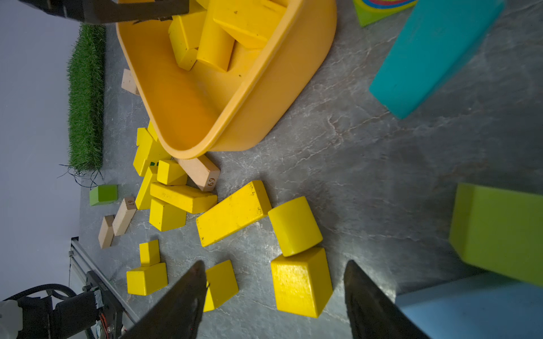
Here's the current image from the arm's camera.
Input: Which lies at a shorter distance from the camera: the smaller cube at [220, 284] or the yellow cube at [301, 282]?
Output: the yellow cube
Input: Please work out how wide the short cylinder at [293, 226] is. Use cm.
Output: around 3cm
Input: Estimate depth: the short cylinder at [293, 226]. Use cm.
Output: around 13cm
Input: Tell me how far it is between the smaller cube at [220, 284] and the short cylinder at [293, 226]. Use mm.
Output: around 103mm
